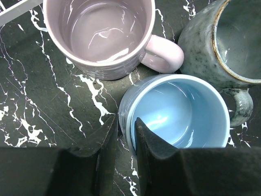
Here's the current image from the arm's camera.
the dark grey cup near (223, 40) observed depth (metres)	0.20
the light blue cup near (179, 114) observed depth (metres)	0.20
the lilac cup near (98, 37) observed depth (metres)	0.20
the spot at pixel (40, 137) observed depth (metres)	0.21
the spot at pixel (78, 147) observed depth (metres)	0.08
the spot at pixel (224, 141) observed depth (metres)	0.14
